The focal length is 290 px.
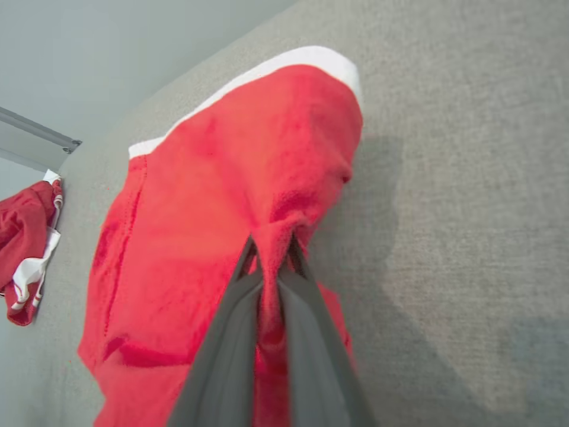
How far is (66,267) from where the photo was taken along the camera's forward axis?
1.087 ft

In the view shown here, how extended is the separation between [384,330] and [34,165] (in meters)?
1.081

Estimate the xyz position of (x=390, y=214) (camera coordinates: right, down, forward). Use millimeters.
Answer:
(49, 1, 141)

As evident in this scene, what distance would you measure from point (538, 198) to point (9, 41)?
0.909 meters

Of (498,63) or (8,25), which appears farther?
(8,25)

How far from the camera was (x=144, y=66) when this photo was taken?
0.642 metres

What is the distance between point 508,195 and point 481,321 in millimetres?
50

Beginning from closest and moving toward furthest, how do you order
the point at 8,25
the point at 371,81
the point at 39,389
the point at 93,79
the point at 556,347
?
1. the point at 556,347
2. the point at 371,81
3. the point at 39,389
4. the point at 8,25
5. the point at 93,79

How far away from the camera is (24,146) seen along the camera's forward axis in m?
0.814

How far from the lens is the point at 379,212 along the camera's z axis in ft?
0.473

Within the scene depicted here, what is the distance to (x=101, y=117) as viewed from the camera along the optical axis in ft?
2.610

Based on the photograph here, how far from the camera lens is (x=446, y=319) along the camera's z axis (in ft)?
0.386

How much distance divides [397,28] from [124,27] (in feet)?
1.998

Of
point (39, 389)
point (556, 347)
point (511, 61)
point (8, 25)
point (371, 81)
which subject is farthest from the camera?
point (8, 25)

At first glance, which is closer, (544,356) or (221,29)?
(544,356)

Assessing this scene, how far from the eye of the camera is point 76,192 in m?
0.393

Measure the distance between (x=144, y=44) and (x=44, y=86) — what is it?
1.107ft

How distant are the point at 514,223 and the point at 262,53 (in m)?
0.217

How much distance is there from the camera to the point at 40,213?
0.374 meters

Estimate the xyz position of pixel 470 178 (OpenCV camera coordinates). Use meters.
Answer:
(0.078, -0.015, 0.128)

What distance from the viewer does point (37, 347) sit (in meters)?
0.328

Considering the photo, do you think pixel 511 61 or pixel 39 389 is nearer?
pixel 511 61

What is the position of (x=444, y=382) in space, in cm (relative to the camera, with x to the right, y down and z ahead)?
(6.0, 6.3, 11.2)
